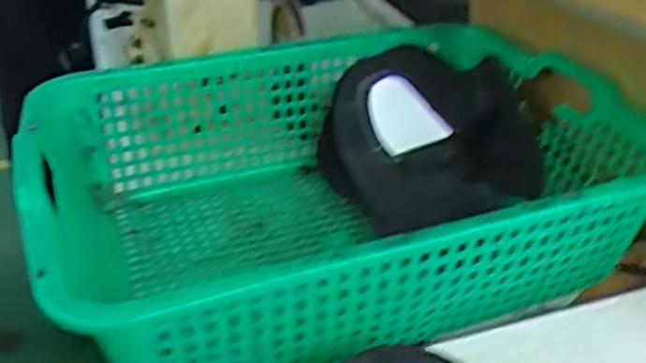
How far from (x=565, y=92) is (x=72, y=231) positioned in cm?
49.3

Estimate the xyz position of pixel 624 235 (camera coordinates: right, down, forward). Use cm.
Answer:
(24.2, 4.3, 53.8)

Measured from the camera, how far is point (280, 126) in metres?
0.75

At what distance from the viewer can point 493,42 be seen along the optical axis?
76.8 centimetres

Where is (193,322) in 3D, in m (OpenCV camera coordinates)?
(-0.078, 0.085, 0.405)

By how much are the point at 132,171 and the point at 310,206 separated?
0.611 feet

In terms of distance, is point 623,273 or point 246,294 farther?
point 623,273

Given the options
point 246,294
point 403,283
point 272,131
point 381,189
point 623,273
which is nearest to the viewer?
point 246,294

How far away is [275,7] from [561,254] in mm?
505

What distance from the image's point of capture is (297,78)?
72.9 cm

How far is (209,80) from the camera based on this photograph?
69.0 cm

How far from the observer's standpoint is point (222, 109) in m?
0.71

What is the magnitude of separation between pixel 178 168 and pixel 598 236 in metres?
0.41

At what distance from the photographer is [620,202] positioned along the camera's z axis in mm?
505

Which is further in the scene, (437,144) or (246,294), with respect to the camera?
(437,144)

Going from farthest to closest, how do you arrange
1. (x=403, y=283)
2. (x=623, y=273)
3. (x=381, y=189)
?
(x=381, y=189) → (x=623, y=273) → (x=403, y=283)

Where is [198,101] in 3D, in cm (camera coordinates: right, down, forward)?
(-12.8, -8.3, 69.3)

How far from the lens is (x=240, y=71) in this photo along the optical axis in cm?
70.9

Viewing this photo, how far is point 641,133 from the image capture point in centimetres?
56.8

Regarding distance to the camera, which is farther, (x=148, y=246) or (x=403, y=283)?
(x=148, y=246)

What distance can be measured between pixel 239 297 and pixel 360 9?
3.240 feet

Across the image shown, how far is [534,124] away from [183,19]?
393mm

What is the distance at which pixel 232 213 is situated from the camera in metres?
0.69
